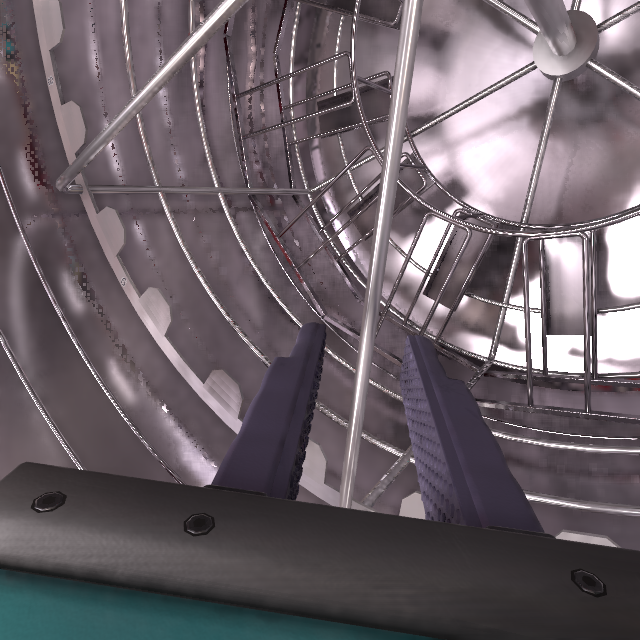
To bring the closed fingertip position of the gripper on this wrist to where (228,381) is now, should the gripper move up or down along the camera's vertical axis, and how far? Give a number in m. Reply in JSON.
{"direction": "down", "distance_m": 0.030}

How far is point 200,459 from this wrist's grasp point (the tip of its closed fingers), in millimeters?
190

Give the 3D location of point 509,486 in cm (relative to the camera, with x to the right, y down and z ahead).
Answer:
(4.4, 3.8, 10.2)

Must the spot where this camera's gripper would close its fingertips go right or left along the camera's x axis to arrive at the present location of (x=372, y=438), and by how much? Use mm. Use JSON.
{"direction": "right", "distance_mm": 23}

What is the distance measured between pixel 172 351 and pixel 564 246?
41.1 centimetres

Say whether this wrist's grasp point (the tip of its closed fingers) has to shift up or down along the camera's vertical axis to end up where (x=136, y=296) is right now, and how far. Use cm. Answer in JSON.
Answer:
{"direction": "up", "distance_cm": 3.5}

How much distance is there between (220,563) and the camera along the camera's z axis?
0.06m

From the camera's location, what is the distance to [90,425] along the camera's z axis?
31.7cm

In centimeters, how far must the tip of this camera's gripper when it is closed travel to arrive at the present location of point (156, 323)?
21.9

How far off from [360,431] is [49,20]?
39.6 centimetres

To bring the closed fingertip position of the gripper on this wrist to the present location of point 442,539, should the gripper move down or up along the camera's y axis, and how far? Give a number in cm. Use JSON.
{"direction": "down", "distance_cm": 1.9}

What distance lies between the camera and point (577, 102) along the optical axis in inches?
21.52

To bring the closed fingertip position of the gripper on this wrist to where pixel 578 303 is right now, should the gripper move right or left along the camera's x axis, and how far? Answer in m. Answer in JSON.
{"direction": "right", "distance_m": 0.258}

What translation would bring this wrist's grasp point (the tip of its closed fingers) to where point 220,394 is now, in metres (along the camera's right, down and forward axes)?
(-0.095, 0.041, 0.130)

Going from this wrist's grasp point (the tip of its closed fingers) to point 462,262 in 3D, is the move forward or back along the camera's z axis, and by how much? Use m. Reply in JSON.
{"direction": "forward", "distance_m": 0.333}

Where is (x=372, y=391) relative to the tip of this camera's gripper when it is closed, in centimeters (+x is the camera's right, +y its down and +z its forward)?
(3.7, 6.2, 27.9)

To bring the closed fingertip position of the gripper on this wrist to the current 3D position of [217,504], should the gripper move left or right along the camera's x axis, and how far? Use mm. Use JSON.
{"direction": "left", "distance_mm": 37}

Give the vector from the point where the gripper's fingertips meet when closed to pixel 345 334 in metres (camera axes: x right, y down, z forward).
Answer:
(0.012, 0.003, 0.360)

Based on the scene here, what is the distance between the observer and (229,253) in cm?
52.6

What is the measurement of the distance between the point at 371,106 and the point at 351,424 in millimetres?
458
